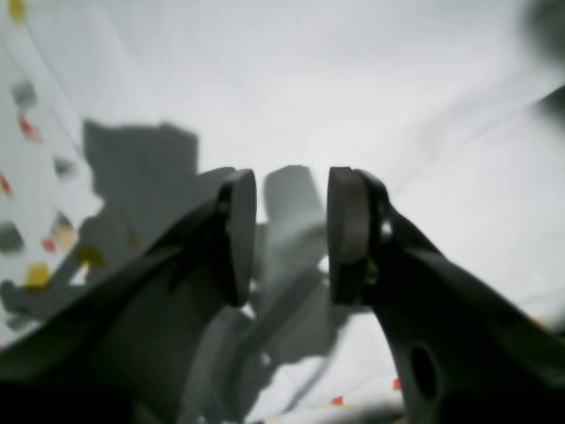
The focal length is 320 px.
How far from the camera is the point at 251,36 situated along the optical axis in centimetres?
14.9

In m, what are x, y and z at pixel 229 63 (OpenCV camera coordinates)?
(-0.024, -0.068, 0.150)

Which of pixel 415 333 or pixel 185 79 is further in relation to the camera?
pixel 185 79

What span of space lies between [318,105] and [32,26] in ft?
0.44

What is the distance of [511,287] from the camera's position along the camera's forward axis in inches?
6.16

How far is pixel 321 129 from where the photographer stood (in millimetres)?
152

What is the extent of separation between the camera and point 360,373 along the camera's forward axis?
158 millimetres

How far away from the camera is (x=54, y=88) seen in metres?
0.15

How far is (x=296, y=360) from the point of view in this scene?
157mm

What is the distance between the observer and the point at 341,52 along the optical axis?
150mm

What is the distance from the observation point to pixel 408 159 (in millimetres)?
153

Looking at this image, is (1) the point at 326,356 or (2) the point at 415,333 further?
(1) the point at 326,356

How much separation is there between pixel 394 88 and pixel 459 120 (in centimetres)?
3.7

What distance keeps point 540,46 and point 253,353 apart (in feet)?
0.68

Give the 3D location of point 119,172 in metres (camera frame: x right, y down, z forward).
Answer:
(-0.075, -0.018, 0.152)

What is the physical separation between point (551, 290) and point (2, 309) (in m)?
0.27

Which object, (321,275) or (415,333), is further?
(321,275)

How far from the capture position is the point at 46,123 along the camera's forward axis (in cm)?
15.1

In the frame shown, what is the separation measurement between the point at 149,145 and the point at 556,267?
0.697 ft

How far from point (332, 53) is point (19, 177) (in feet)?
0.51

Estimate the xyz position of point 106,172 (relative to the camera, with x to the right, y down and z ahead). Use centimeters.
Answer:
(-8.0, -1.8, 15.2)
